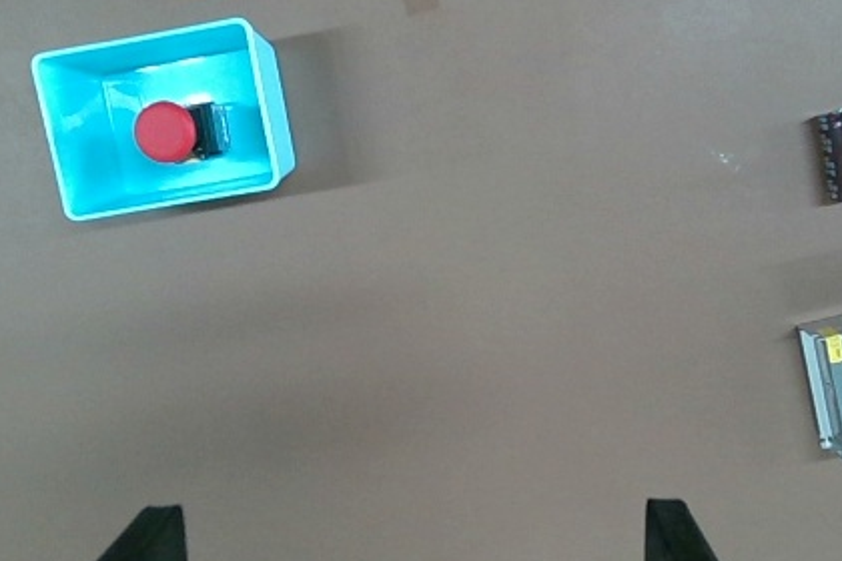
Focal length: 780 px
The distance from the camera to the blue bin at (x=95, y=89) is 55.1 centimeters.
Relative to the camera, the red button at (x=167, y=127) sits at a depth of 48.0 centimeters.
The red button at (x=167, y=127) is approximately 3.8 centimeters in width.
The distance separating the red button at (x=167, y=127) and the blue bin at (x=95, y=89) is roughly 11.3 centimeters.
